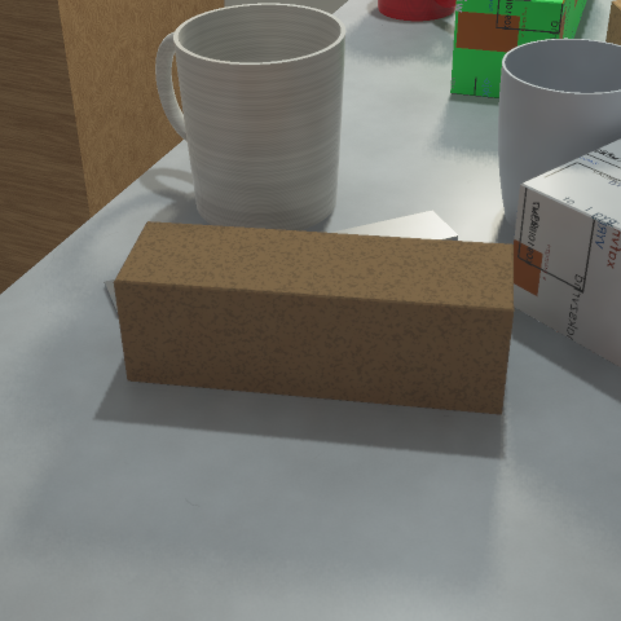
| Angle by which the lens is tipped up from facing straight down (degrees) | 55 |
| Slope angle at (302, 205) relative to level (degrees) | 87 |
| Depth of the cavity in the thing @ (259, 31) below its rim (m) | 0.097 |
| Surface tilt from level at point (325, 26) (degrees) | 88 |
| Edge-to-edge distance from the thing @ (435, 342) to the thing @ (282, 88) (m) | 0.083 |
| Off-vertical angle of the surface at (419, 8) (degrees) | 3 |
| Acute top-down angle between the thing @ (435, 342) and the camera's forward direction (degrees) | 81 |
